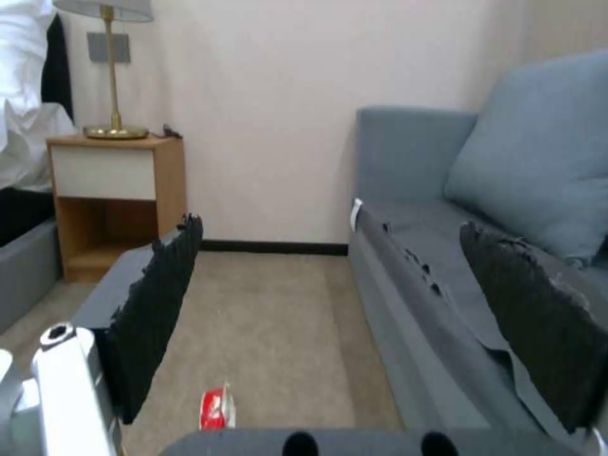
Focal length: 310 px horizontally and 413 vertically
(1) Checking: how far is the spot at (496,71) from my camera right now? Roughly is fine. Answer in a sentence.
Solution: It's about 1.5 m away.
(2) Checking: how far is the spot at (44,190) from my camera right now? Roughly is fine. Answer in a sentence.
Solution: It's about 1.2 m away.
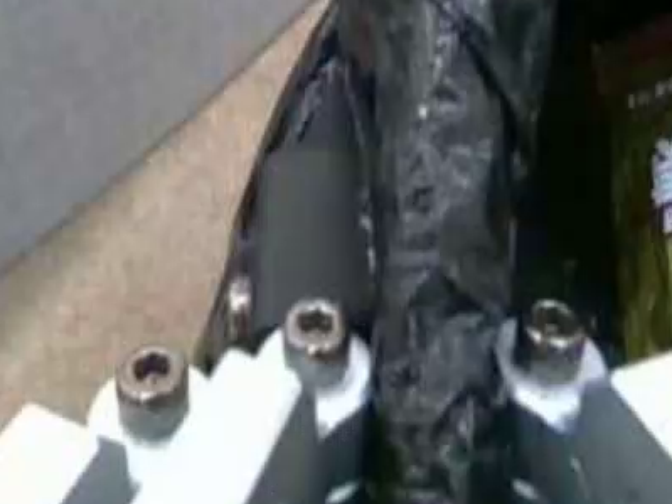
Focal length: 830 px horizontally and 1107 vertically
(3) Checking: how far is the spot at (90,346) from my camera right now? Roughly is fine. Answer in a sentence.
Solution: It's about 0.5 m away.
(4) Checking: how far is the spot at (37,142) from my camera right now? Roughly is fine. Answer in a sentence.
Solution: It's about 0.5 m away.
